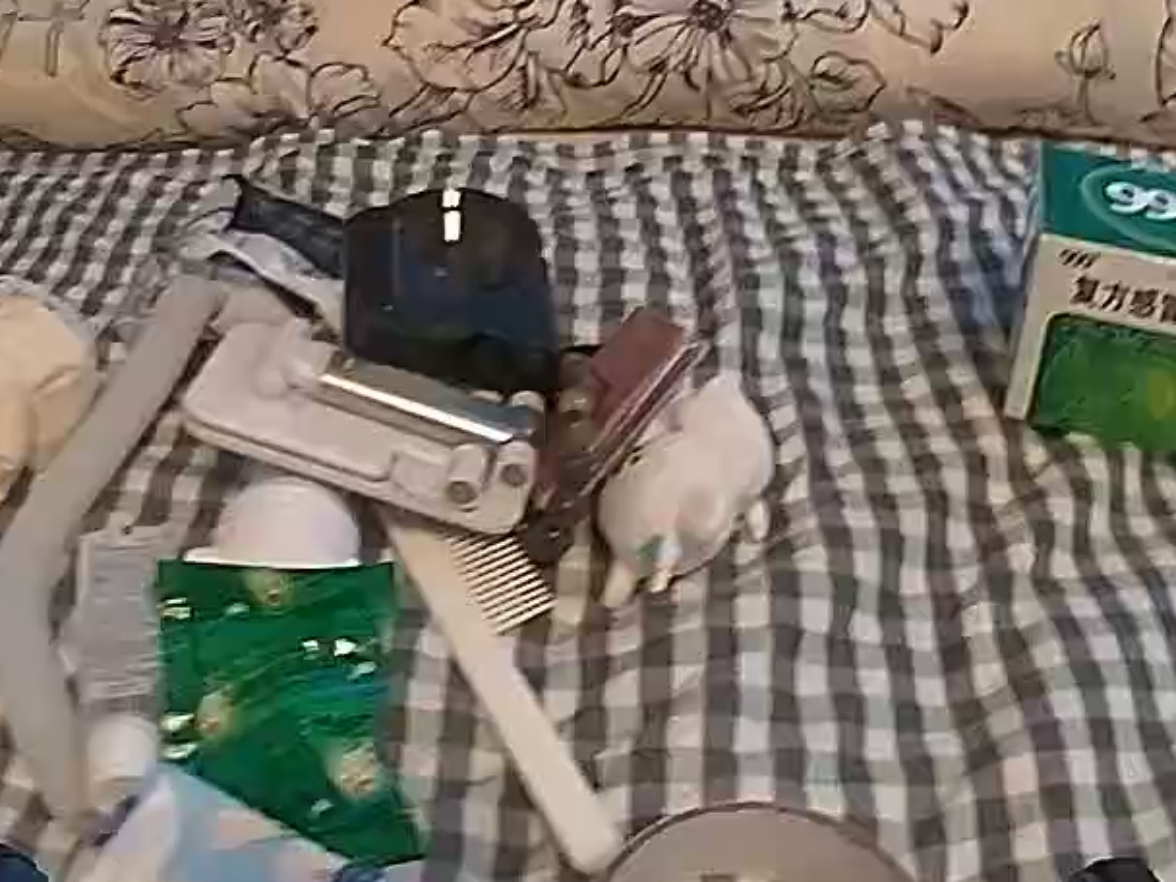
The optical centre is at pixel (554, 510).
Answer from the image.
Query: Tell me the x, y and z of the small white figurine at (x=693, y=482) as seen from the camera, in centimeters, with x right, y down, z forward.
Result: (3.9, -0.8, 33.9)
